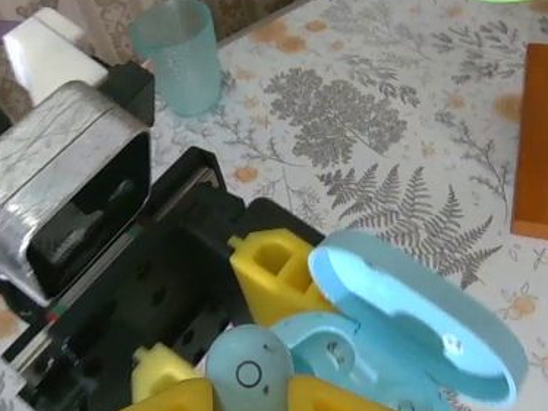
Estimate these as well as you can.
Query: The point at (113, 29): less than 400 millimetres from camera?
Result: no
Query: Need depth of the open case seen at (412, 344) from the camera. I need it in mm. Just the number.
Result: 154
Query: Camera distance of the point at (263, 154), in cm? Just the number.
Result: 53.5
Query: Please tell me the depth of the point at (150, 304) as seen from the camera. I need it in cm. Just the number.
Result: 19.0
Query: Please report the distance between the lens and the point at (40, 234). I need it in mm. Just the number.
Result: 143
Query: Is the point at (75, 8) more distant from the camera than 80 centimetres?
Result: no
